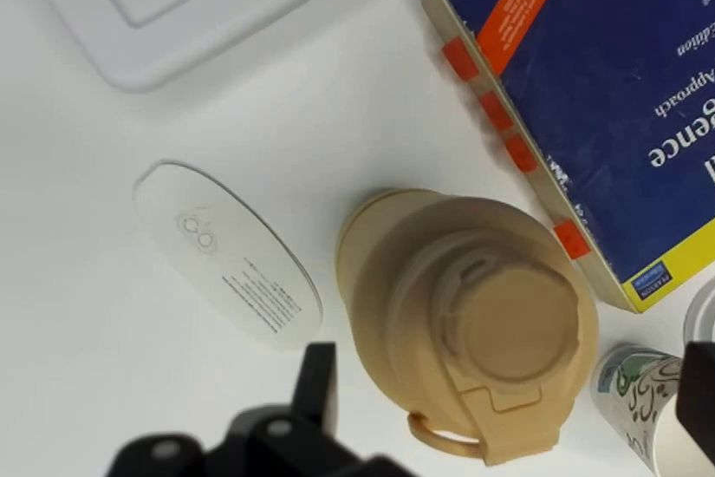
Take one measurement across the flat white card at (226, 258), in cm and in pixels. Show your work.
True size ≈ 6.5 cm
Edge pixels: (196, 289), (264, 221)
Size in pixels = √((264 - 196)² + (289 - 221)²) = 96 px
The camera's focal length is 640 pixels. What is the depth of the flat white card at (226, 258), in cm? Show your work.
Depth = focal length · true size / size in pixels = 640 · 6.5 / 96 = 43.3 cm
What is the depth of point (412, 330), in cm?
19.9
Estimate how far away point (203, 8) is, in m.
0.285
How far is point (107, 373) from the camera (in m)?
0.433
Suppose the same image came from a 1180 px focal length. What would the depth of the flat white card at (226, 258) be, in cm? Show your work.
Depth = focal length · true size / size in pixels = 1180 · 6.5 / 96 = 79.9 cm
